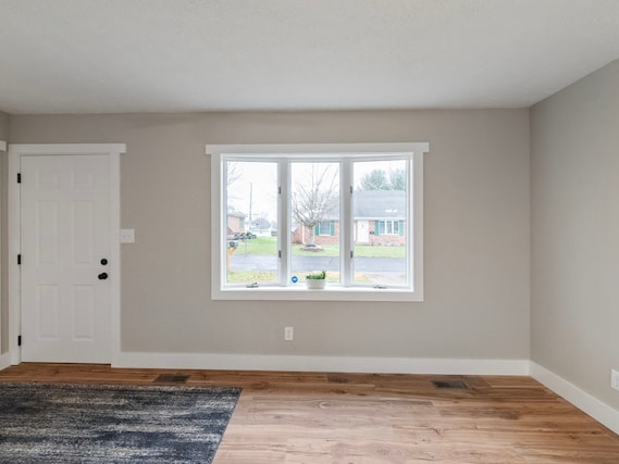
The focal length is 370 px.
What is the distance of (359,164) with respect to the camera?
355 centimetres

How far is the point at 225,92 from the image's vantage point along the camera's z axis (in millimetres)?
2891

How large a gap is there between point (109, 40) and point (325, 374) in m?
2.99

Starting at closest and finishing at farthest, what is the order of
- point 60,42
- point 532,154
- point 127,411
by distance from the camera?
point 60,42, point 127,411, point 532,154

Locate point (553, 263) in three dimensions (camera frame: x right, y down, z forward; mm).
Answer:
(1977, 257, 3077)

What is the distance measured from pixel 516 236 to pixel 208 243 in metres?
2.79

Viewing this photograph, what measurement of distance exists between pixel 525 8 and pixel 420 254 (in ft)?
6.58

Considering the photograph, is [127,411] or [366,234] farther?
[366,234]

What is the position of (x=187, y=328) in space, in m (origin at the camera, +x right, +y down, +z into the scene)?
(-1.14, 0.91, 3.41)

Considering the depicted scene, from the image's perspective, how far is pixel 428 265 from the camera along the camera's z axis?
3.38m

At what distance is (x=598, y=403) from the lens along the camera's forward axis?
8.53ft

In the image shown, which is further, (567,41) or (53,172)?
(53,172)

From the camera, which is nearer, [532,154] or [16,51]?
[16,51]

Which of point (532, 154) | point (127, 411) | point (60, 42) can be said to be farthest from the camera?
point (532, 154)

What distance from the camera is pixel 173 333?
11.2 ft

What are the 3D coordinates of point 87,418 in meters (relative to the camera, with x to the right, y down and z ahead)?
(-1.52, 1.28, 2.47)

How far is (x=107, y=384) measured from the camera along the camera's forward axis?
302 cm

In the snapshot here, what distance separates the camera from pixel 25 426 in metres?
2.36

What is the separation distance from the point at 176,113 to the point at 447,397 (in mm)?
3359

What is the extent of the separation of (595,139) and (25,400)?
454 centimetres

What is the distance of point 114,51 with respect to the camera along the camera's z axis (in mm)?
2204

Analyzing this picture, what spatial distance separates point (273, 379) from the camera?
3188mm

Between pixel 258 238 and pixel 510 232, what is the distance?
2.31 m
